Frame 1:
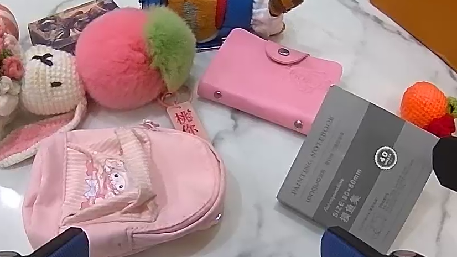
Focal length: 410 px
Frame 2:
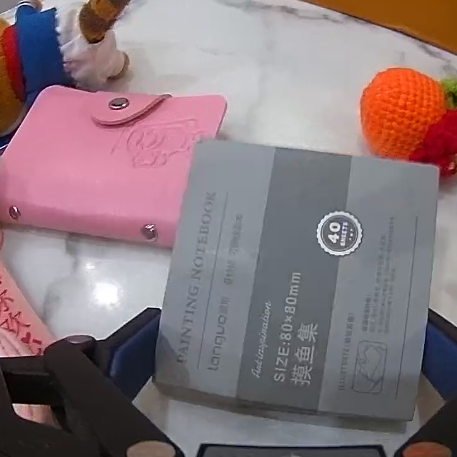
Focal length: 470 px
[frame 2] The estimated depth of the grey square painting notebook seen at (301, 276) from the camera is 5.3 inches.
